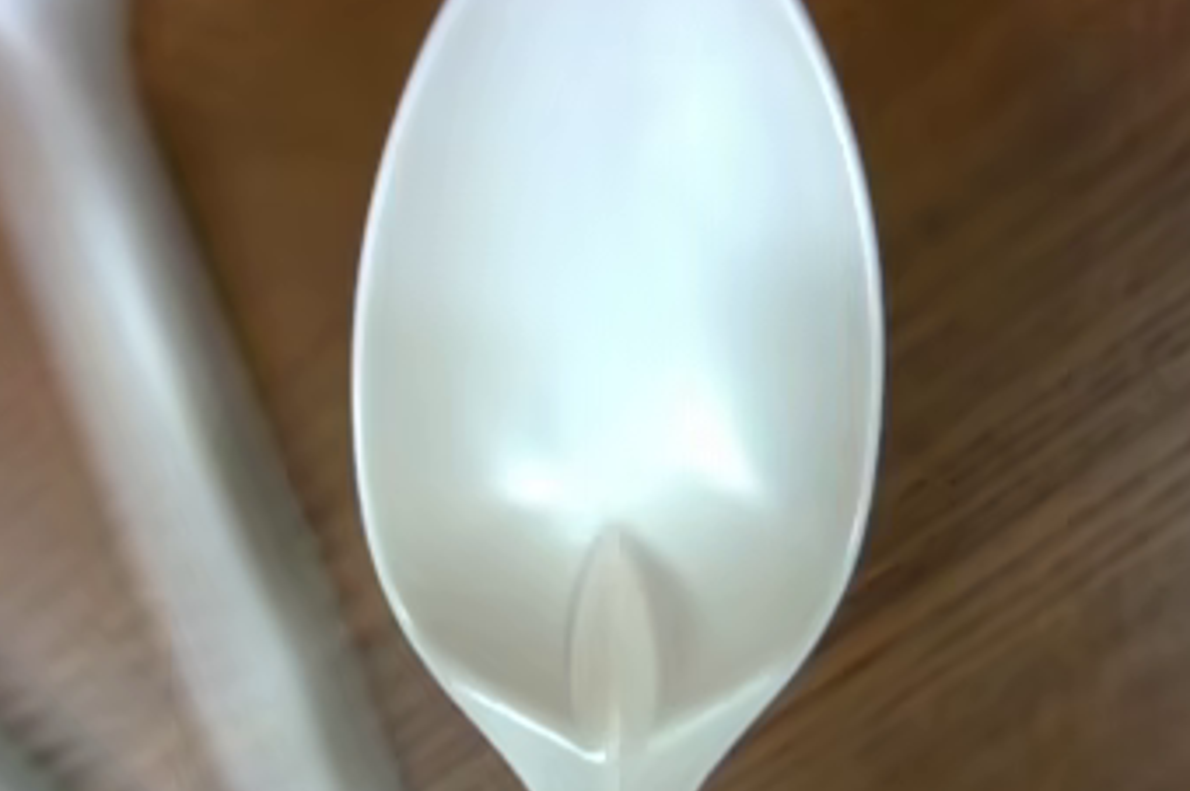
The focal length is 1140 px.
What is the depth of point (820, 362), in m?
0.109
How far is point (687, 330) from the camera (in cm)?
10.8
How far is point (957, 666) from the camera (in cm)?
11.5
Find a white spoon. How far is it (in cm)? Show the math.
Location: (614, 299)
Endpoints: (372, 547), (855, 547)
Size in the image = 855 − 372 = 483 px
Actual size ≈ 4.8 cm
Distance = focal length × actual size ÷ size in the image = 1140 × 4.8 ÷ 483 = 11.3 cm
